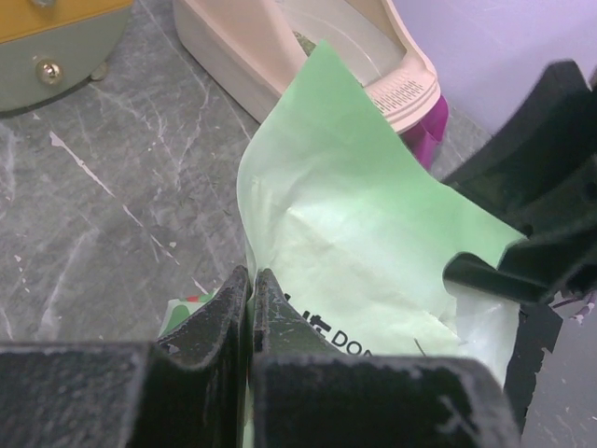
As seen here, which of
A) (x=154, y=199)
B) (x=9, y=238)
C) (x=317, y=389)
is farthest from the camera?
(x=154, y=199)

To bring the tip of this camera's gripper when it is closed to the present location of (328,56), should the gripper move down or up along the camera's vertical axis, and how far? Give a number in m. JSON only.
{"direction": "up", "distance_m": 0.076}

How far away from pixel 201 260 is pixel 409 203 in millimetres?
256

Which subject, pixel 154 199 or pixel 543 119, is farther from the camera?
pixel 154 199

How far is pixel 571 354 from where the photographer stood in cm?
50.6

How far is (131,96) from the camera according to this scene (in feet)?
1.525

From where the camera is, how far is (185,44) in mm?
534

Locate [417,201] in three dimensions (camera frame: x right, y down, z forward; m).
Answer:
(0.051, -0.010, 0.177)

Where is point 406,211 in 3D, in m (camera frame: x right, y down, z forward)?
(0.046, -0.005, 0.175)

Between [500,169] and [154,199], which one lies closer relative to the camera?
[500,169]

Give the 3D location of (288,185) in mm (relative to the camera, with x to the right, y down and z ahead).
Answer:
(-4, -14, 148)

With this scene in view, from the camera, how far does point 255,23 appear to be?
1.427 ft

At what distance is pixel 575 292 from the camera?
20.0 centimetres

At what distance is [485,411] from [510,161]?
0.192m

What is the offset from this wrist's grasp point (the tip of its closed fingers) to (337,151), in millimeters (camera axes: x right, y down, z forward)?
(30, -45, 3)

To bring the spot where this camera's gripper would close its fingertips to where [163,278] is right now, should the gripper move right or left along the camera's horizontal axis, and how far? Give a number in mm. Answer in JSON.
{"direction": "left", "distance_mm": 107}

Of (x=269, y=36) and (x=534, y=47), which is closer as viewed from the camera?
(x=269, y=36)

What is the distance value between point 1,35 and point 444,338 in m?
0.387

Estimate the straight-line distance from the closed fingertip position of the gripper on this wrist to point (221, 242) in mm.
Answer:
264

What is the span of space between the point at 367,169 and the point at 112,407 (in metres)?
0.144

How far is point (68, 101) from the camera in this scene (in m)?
0.425

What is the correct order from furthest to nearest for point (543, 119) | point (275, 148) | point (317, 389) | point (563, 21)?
1. point (563, 21)
2. point (543, 119)
3. point (275, 148)
4. point (317, 389)

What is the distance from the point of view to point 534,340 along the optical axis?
493mm

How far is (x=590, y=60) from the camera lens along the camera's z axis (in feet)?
2.163

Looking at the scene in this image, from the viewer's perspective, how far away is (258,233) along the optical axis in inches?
5.77

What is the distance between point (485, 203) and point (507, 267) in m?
0.047

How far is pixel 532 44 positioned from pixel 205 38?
545 millimetres
